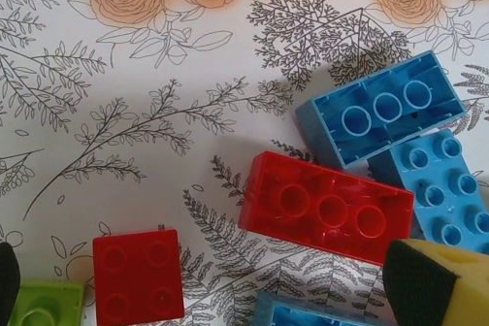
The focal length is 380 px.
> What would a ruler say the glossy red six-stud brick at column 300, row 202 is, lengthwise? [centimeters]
Around 6.6 centimeters
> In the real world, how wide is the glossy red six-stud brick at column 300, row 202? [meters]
Around 0.031 meters
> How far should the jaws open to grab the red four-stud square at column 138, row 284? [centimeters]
Around 3.1 centimeters
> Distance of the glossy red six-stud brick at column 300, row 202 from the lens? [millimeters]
Around 149 millimeters
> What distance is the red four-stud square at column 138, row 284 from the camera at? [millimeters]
Around 135 millimeters
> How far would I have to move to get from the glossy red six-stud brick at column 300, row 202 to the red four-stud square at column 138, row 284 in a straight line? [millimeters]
Around 69 millimeters
